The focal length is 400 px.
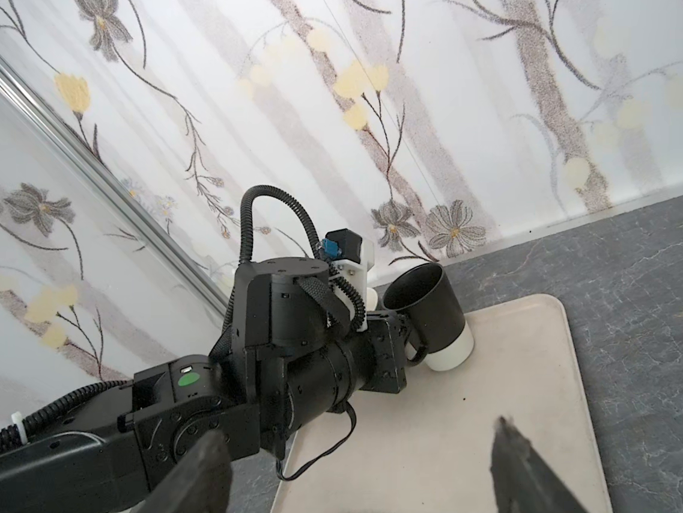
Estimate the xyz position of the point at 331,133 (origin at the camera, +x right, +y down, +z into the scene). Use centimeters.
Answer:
(-1.3, -19.1, 65.8)

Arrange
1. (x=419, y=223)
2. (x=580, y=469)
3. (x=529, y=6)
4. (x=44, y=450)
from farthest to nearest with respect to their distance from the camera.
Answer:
(x=419, y=223), (x=529, y=6), (x=580, y=469), (x=44, y=450)

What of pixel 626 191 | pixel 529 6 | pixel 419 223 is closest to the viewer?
pixel 529 6

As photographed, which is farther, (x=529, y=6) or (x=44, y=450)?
(x=529, y=6)

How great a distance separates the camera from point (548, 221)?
608 millimetres

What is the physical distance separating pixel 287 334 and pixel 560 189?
1.532 feet

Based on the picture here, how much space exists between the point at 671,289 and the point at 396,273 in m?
0.43

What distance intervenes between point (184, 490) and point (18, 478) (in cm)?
25.1

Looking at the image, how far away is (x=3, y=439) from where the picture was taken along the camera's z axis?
28.0 centimetres

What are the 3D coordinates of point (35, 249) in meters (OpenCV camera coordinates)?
(-0.544, -0.015, 0.741)

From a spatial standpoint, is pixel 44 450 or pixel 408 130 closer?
pixel 44 450

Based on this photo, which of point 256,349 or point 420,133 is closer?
point 256,349

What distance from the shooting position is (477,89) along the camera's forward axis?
540mm

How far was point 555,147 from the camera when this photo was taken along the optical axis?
54.4 cm

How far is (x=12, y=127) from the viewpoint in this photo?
746 mm

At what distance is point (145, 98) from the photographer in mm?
737

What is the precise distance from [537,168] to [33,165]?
0.88 metres

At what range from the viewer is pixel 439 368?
20.73 inches

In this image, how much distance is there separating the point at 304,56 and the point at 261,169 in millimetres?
221

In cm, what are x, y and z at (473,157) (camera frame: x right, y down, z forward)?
(20.0, -14.0, 59.7)

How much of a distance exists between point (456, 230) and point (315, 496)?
16.48 inches

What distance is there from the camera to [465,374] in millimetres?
514

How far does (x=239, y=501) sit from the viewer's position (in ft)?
2.02
